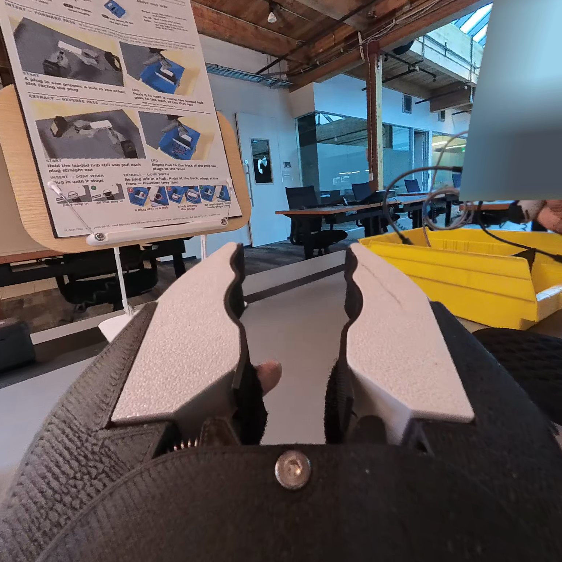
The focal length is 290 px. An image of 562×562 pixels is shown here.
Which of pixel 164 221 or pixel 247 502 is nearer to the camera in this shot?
pixel 247 502

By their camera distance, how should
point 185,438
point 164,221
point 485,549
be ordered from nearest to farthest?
point 485,549, point 185,438, point 164,221

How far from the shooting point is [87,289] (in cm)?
167.2

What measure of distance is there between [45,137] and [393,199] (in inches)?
128.42

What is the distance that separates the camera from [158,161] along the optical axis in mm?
484

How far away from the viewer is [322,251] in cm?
338.2

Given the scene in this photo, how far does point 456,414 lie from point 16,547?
0.257ft

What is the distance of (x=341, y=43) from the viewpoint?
4.49m

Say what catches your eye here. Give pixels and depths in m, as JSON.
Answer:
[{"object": "yellow bin", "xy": [476, 277], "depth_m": 0.379}, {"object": "grey table", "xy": [294, 334], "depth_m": 0.430}, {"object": "white stand", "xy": [158, 232], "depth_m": 0.473}]

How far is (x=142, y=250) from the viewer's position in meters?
1.68

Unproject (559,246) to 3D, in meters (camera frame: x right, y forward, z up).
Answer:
(0.440, 0.438, 0.056)

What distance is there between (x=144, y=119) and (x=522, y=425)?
0.58 meters

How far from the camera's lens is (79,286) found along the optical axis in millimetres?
1761

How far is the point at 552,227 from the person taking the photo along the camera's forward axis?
371 mm

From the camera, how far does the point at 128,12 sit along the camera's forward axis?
478 mm

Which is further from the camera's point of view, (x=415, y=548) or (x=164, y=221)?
(x=164, y=221)

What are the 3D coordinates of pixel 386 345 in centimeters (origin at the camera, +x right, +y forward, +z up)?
(2.8, 7.6, -1.7)

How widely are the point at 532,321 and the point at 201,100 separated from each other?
24.48 inches
